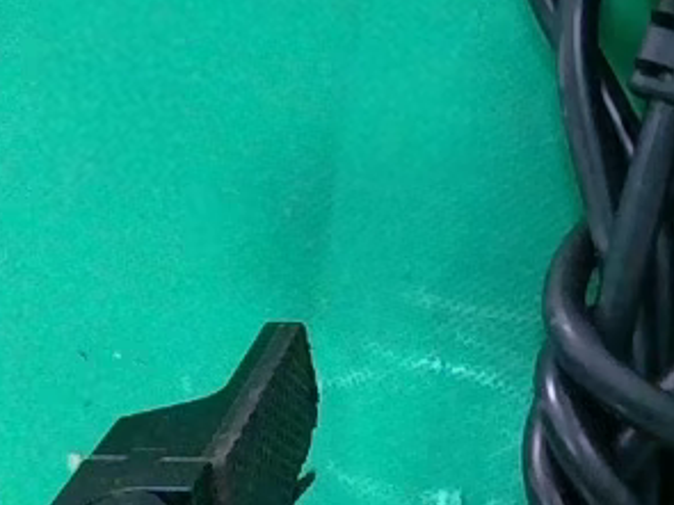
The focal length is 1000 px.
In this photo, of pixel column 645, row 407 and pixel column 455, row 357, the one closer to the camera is pixel column 645, row 407.
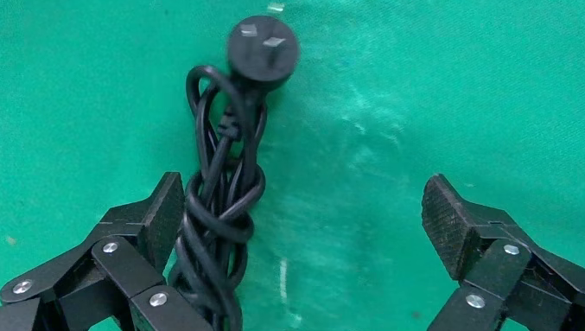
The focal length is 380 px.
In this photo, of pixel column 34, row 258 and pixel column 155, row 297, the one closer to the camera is pixel column 155, row 297.
